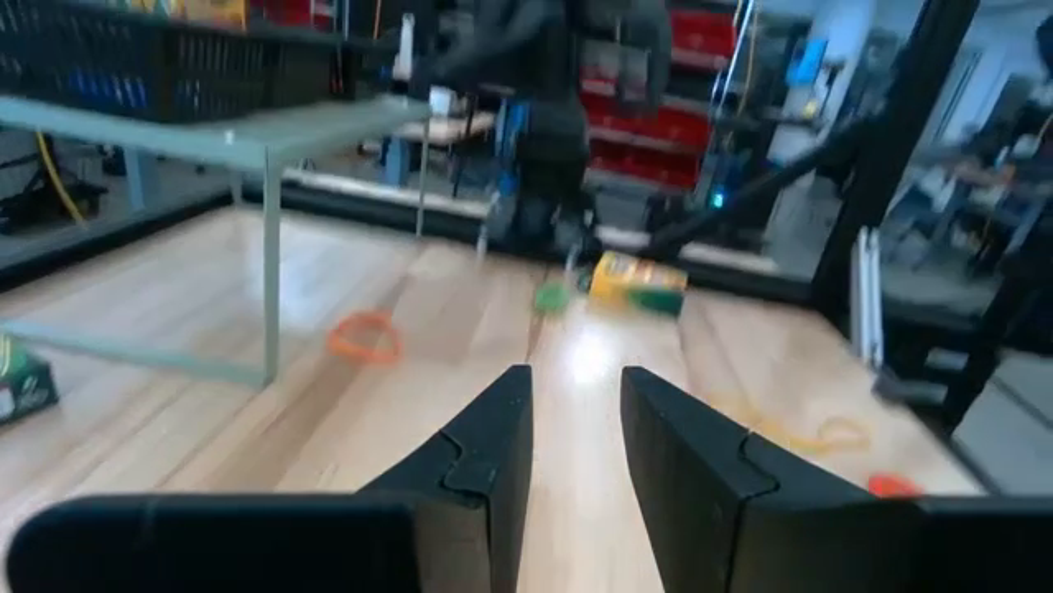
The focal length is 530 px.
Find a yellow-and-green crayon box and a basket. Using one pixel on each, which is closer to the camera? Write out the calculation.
Yellow-and-green crayon box: pixel (634, 282), depth ~ 55.6 cm
Basket: pixel (115, 63), depth ~ 27.1 cm
Depths: 27.1 < 55.6
Answer: basket
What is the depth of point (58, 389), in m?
0.310
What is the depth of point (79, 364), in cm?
33.3
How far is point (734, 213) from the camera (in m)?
0.608
